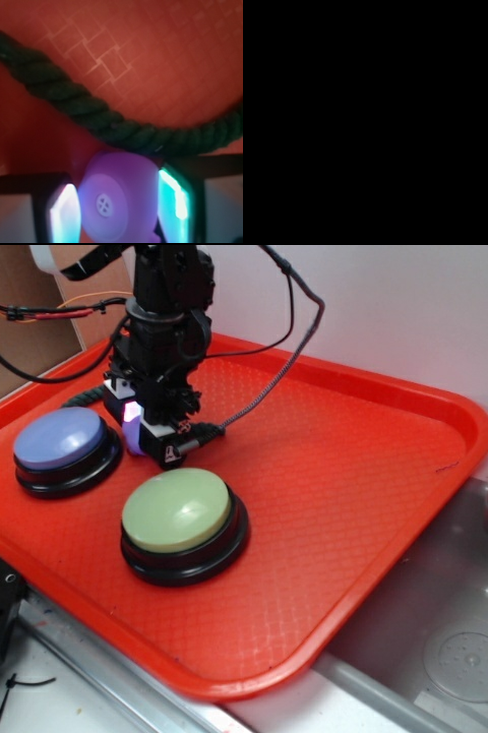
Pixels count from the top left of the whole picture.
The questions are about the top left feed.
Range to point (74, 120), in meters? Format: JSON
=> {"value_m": 0.054}
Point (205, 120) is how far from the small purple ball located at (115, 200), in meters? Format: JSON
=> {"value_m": 0.057}
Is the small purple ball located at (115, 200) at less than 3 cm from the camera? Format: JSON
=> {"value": false}
